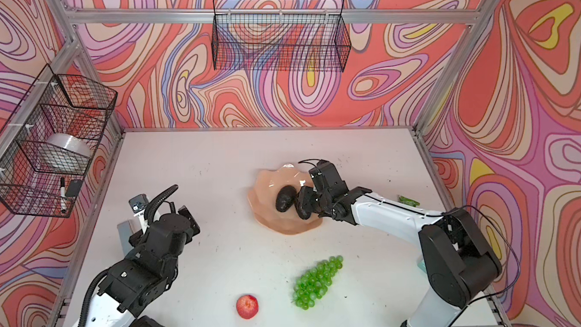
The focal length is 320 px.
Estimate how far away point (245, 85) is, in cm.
113.9
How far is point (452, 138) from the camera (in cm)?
108.9
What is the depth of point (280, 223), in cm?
95.9
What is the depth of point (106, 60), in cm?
103.6
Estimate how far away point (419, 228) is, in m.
0.52
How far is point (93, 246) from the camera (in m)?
0.93
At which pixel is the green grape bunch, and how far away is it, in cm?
(309, 288), 81.3 cm
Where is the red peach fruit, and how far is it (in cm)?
(247, 306), 78.2 cm
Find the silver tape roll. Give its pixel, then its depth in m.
(66, 141), 0.755 m
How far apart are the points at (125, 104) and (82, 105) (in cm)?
18.4
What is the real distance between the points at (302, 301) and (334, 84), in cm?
74.0
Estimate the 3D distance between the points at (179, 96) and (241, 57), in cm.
28.0
